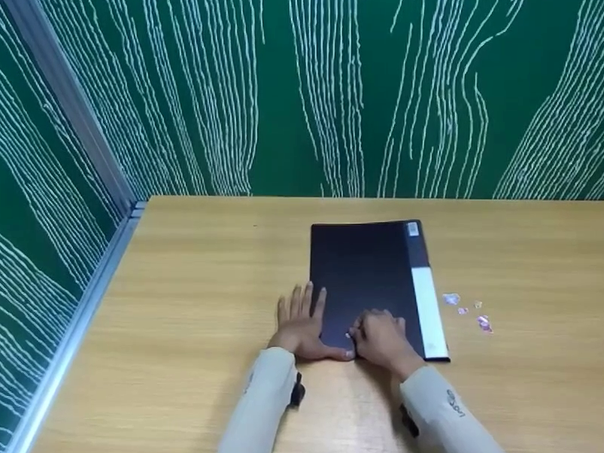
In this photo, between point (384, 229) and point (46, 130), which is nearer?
point (46, 130)

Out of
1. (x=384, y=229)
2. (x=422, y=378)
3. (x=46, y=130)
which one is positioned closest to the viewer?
(x=422, y=378)

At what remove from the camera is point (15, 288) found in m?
0.66

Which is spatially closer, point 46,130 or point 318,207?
point 46,130

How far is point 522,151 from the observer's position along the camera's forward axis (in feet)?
2.68

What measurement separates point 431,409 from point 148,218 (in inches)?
28.32

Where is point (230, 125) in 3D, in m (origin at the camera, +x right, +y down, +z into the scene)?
(-0.146, -0.207, 0.809)

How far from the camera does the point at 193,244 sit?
86.5 cm

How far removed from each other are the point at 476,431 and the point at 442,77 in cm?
55.0

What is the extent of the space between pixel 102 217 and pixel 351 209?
0.60 metres

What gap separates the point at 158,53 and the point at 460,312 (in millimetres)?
713

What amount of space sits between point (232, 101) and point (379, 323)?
19.23 inches

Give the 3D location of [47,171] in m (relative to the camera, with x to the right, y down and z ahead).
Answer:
(-0.475, -0.103, 0.733)

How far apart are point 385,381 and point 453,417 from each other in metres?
0.17

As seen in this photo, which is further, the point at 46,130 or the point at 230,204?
the point at 230,204

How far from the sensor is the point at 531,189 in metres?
0.89

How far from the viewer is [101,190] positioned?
2.998 ft

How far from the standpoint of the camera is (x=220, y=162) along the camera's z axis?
89.0cm

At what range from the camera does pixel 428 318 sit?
0.70 metres

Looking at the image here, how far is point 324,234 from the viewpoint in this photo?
0.88m

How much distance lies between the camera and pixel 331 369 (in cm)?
66.2

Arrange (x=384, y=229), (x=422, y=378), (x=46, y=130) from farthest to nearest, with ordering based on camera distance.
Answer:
(x=384, y=229) → (x=46, y=130) → (x=422, y=378)

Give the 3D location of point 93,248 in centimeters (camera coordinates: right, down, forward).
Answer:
(-47.4, 5.0, 89.3)
